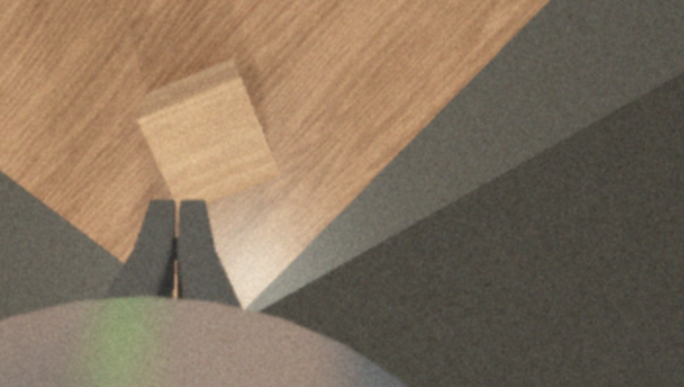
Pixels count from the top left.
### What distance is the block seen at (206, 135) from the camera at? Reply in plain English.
Estimated at 0.248 metres.

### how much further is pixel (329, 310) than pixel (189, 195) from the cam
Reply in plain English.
Roughly 0.958 metres.

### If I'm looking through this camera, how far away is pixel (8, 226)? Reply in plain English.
The camera is 0.293 metres from pixel (8, 226).

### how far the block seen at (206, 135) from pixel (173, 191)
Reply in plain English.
About 0.031 metres.

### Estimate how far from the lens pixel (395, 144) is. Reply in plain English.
I'd estimate 0.324 metres.

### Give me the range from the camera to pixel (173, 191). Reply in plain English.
I'd estimate 0.255 metres.

